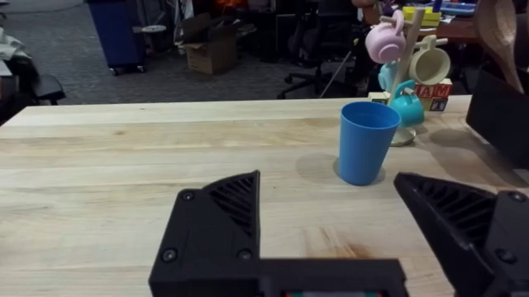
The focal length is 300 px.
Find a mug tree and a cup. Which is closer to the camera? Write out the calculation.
Mug tree: at (405, 75), depth ≈ 48.1 cm
Cup: at (365, 143), depth ≈ 38.2 cm
Comparison: 38.2 < 48.1
Closer to the camera: cup
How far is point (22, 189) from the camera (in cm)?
41.4
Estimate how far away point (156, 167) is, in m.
0.446
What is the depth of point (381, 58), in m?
0.468
